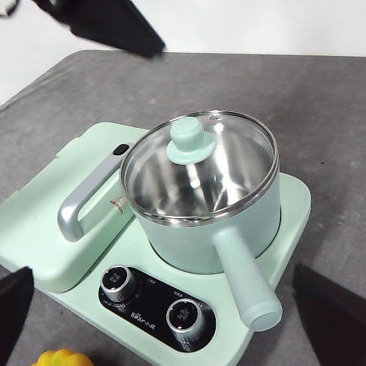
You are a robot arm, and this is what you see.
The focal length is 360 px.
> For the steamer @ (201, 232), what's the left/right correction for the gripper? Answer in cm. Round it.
3 cm to the right
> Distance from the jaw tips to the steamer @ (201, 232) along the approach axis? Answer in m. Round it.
0.18 m
